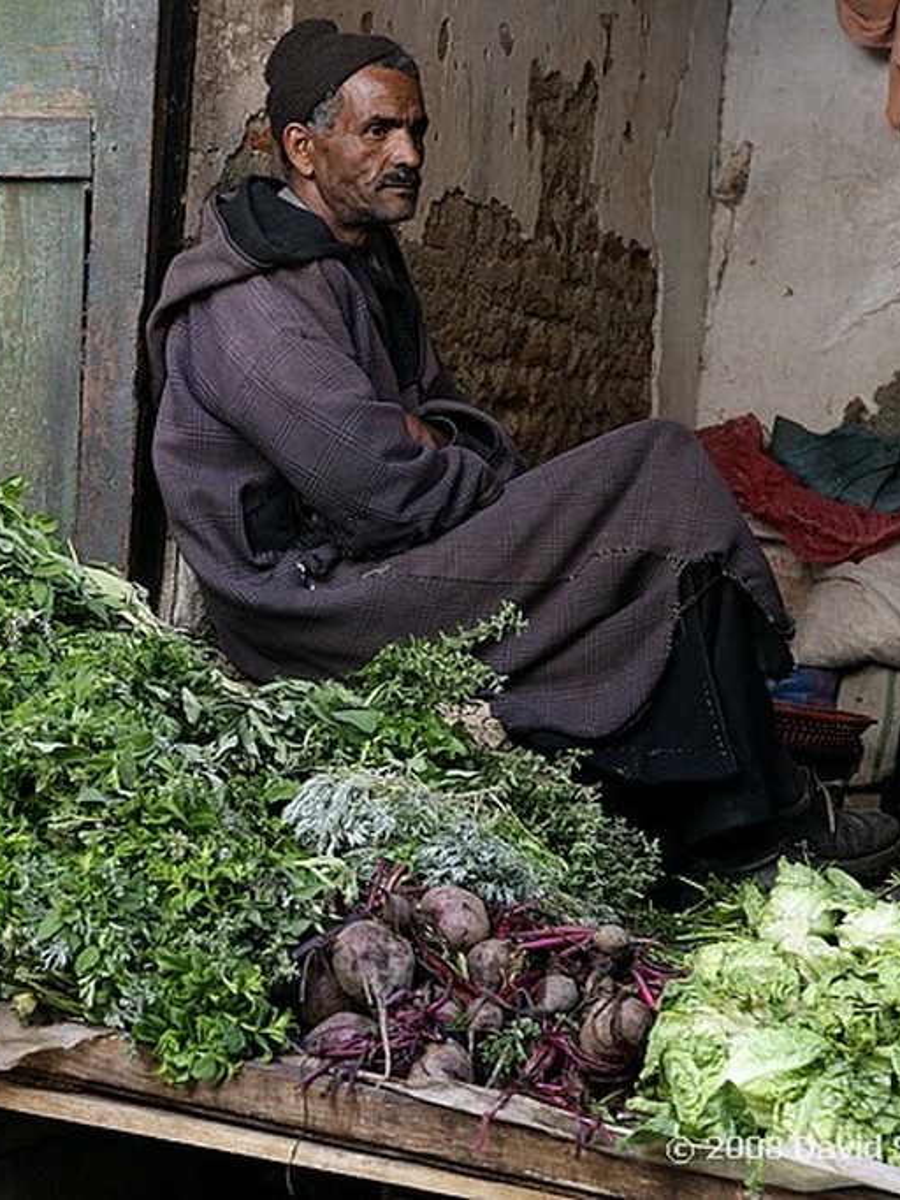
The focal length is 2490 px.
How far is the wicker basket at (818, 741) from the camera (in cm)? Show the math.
Endpoints: (777, 724), (874, 724)
True size ≈ 25.3 cm
Size in the image = 874 - 777 = 97 px
Depth = focal length · true size / size in the image = 2490 · 25.3 / 97 = 649.5 cm
